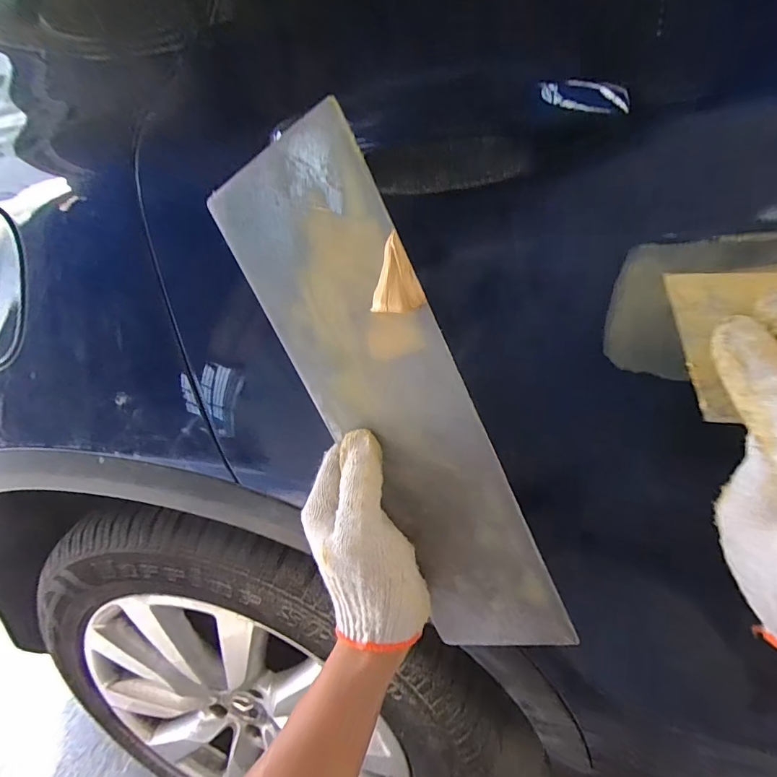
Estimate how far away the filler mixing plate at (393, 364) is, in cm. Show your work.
Edge pixels: (273, 142), (495, 645)
Physical size ≈ 33.3 cm
Size in the image = √((495 − 273)² + (645 − 142)²) = 550 px
Focal length ≈ 430 px
Distance = focal length × physical size ÷ size in the image = 430 × 33.3 ÷ 550 = 26.0 cm
